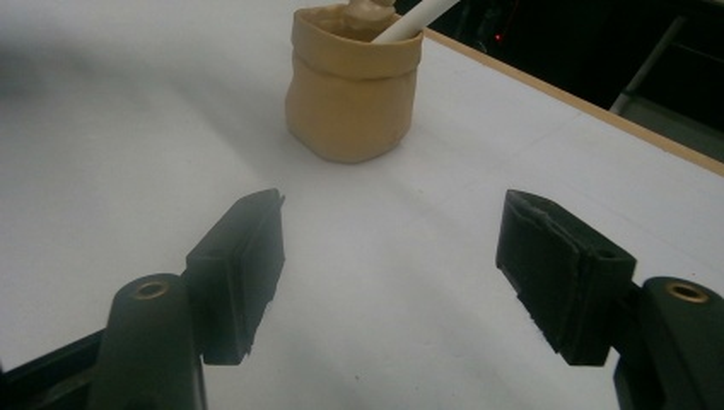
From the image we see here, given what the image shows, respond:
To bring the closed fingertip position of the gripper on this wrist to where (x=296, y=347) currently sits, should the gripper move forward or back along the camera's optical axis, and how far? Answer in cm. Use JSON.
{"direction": "forward", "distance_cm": 3.2}

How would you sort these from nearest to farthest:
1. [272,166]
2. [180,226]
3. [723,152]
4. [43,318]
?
[43,318] < [180,226] < [272,166] < [723,152]

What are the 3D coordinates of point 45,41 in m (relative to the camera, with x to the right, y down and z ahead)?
(-0.249, -0.128, 0.291)

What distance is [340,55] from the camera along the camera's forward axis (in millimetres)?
192

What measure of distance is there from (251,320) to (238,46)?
330mm

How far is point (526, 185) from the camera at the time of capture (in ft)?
0.847

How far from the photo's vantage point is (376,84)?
0.205 meters

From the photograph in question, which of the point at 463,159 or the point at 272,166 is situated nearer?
the point at 272,166

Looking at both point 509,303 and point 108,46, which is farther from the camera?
point 108,46

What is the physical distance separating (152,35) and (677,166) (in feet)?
1.569

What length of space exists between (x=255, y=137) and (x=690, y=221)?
0.308 metres

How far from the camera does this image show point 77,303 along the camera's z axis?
0.143m

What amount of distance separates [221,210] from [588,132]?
327 mm

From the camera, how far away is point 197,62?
309 mm

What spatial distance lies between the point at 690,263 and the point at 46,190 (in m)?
0.360

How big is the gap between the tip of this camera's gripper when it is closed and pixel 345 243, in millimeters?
80

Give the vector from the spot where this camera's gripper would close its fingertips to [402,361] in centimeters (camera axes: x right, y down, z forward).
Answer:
(0.7, 5.6, 3.6)

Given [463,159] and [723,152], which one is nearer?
[463,159]

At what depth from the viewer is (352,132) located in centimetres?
22.1

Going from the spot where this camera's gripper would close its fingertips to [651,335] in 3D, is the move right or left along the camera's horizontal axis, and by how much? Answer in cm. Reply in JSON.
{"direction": "right", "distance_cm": 3.8}

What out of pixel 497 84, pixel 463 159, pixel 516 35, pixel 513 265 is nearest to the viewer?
pixel 513 265

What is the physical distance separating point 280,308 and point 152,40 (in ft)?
0.967

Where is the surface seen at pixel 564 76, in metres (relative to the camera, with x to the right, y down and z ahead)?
(0.835, -0.529, 1.518)

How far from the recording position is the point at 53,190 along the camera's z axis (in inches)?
7.14

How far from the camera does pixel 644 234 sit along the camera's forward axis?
239mm

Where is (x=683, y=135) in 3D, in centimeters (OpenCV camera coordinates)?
(114.8, -24.5, 131.2)

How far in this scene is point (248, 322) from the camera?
75mm
